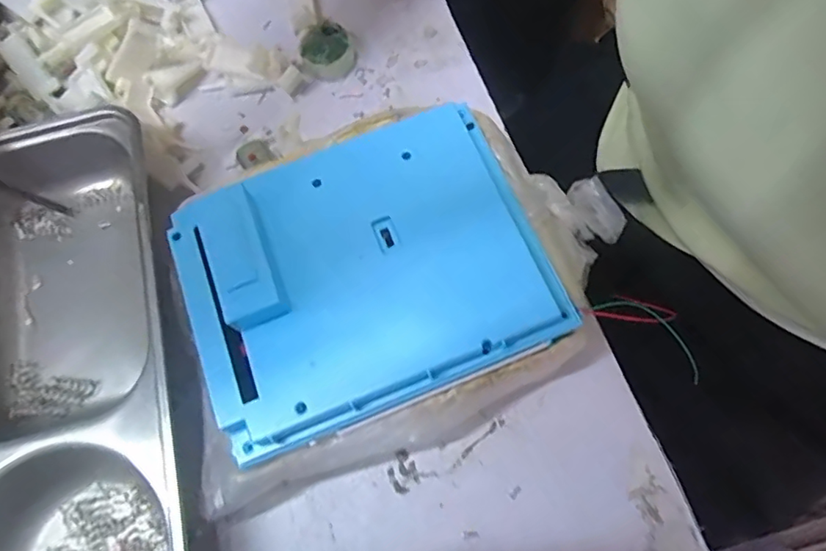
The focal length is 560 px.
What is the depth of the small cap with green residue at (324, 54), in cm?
35.0
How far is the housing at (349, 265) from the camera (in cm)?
25.1
